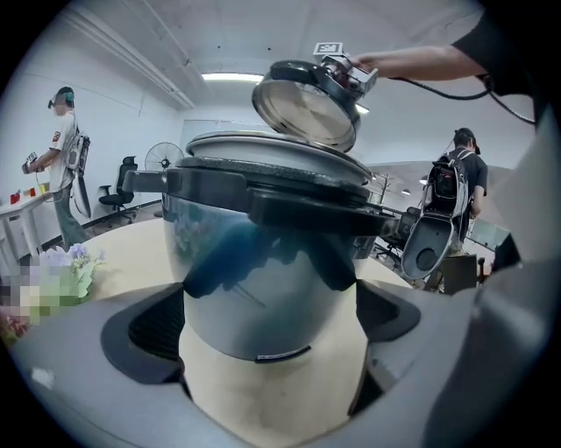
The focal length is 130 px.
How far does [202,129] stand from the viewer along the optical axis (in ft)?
9.703

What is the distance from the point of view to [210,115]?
2.862 metres

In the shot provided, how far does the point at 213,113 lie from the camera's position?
2857mm

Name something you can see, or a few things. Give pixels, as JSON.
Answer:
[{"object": "lid", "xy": [308, 108]}, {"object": "black handle", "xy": [298, 209]}, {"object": "pot wall", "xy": [264, 297]}]

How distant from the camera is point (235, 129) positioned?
3.100 meters

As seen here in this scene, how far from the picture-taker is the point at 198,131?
2.968 meters

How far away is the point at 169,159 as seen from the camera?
2.069 m

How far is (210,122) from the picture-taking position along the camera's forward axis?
2930 millimetres

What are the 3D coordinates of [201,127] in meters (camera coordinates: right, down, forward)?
(-2.158, -2.693, 2.937)

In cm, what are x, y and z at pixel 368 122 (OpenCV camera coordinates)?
(294.8, -326.8, 315.8)

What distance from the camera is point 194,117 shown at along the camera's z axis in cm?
281.2
